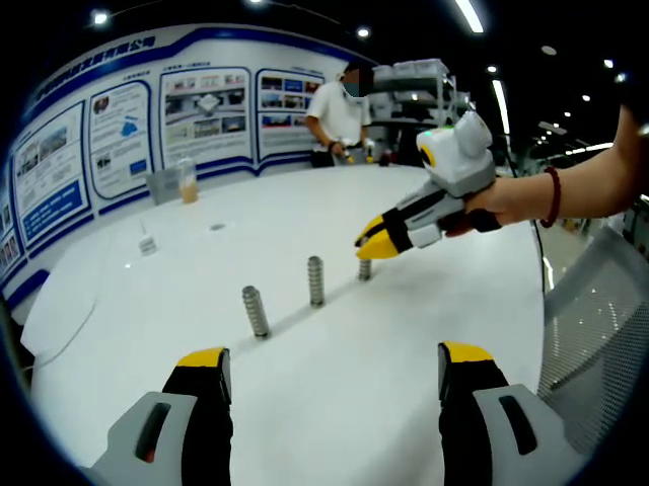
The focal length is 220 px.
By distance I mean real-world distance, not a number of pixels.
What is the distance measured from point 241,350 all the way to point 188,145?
6.976 ft

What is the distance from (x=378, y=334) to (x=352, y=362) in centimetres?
4.2

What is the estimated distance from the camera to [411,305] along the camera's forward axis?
22.6 centimetres

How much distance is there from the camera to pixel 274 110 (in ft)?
6.495

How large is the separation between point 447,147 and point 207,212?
2.040 ft

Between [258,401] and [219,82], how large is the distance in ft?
7.881

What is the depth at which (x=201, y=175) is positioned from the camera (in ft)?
5.779

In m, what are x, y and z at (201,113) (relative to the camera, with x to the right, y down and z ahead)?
(-1.216, -1.277, 1.474)

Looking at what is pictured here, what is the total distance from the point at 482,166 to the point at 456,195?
41mm

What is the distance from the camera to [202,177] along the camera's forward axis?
5.829 ft

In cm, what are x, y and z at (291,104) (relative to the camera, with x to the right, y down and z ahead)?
(-44.3, -167.2, 207.2)

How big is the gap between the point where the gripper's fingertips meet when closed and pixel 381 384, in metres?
0.070

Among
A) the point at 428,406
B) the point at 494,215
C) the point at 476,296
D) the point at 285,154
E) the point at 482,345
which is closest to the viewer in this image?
the point at 428,406

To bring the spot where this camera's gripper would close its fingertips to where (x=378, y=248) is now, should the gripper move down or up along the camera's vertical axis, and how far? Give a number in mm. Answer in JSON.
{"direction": "up", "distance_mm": 58}

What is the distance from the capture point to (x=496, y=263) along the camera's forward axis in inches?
11.48

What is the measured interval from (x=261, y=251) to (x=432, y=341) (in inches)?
11.14

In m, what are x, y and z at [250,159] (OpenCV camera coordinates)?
(-0.845, -0.957, 2.065)

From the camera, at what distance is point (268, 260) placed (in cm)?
31.8

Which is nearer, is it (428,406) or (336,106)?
(428,406)

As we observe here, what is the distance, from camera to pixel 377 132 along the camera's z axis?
2908mm

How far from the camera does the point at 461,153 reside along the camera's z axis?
16.0 centimetres

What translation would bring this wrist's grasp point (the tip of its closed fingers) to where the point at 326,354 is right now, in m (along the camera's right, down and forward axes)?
(-0.007, 0.036, 0.058)

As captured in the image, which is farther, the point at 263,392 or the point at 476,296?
the point at 476,296

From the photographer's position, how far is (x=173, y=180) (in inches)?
51.18

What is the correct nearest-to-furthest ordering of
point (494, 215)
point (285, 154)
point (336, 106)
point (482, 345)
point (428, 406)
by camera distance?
point (428, 406) < point (482, 345) < point (494, 215) < point (336, 106) < point (285, 154)

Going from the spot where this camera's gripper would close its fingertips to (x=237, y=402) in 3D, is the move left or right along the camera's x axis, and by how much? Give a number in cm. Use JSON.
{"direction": "left", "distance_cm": 7.6}
